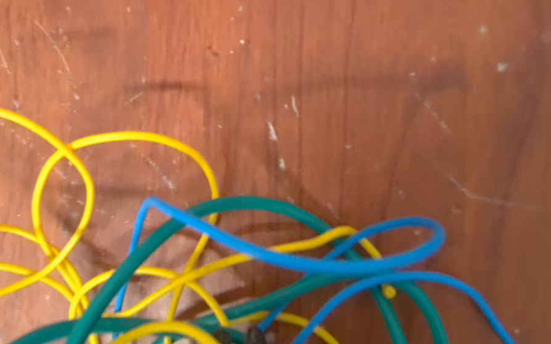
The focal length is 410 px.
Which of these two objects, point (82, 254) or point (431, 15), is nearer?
point (431, 15)

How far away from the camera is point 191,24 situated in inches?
4.26

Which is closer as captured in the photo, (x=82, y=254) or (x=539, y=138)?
(x=539, y=138)

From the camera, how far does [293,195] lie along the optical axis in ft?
0.36

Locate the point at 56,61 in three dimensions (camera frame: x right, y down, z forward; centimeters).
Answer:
(-6.5, -3.1, 11.5)

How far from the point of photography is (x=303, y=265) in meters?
0.09

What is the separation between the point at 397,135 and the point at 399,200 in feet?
0.05

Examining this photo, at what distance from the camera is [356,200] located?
0.11m

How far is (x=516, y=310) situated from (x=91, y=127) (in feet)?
0.38

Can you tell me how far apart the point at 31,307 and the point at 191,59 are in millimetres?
85

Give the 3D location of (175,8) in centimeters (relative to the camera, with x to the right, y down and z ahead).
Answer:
(-2.8, -4.3, 10.9)

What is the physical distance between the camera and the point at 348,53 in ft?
0.34

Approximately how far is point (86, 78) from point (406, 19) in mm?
89

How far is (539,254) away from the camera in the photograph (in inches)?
4.03

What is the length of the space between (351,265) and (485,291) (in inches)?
1.40

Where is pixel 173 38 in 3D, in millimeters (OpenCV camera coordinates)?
(-29, -35, 109)

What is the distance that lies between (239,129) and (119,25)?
45 millimetres

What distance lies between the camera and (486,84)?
3.93 inches

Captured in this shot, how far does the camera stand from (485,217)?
0.338 feet

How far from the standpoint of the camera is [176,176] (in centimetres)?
11.3
